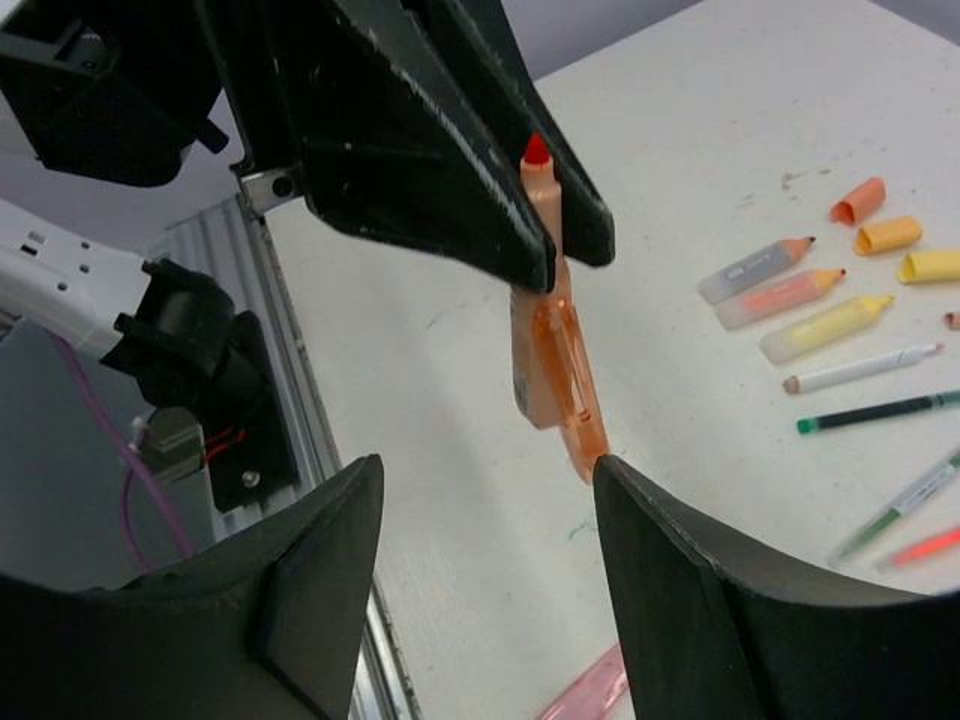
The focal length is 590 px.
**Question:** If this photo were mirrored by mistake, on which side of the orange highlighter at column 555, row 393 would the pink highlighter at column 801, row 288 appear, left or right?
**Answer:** left

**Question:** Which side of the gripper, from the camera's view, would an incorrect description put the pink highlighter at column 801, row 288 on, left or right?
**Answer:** left

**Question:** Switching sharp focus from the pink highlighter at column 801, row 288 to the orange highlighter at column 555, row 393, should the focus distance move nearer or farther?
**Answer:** nearer

